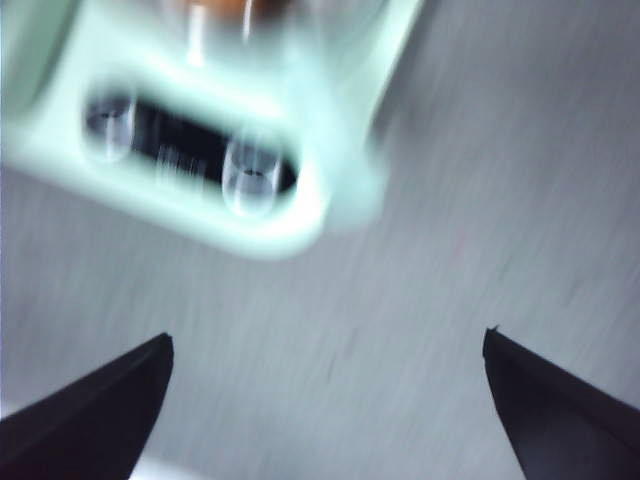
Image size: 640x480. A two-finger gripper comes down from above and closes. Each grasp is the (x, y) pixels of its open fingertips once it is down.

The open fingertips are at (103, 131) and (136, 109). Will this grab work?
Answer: No

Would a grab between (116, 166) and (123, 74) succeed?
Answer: No

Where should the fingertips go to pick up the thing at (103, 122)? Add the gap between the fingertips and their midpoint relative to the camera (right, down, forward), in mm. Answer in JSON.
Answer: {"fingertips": [[74, 130], [163, 99]], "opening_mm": 55, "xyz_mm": [-122, -72, 264]}

